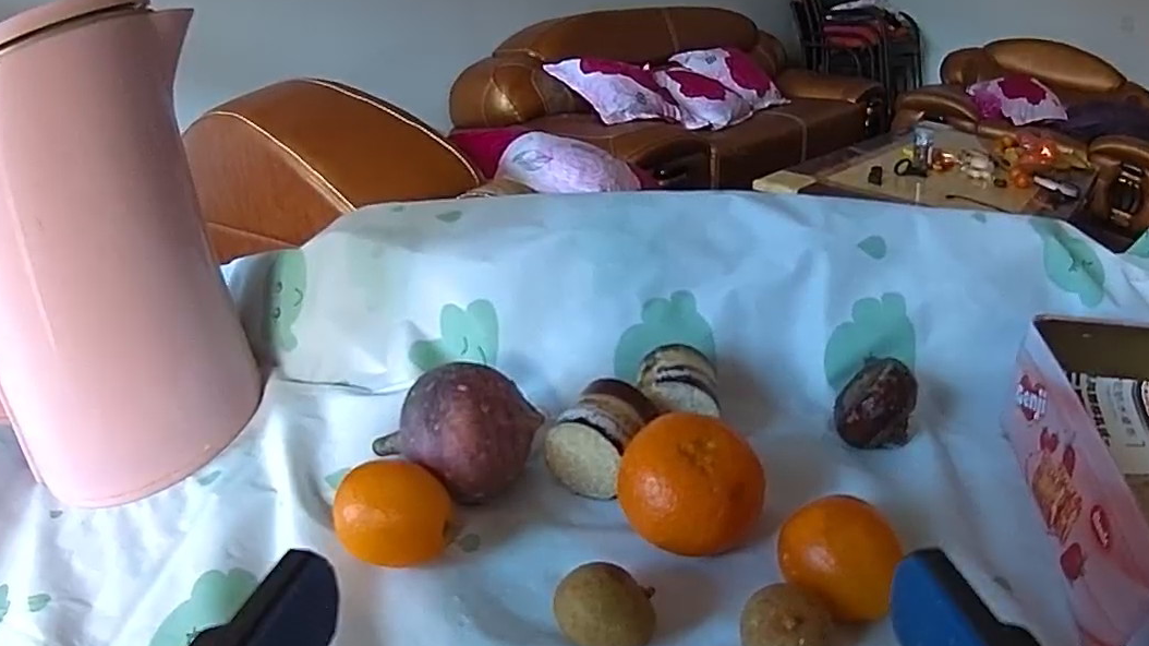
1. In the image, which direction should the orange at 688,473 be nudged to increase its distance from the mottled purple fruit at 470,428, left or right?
Right
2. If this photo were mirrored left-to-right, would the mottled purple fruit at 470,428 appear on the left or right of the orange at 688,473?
Right
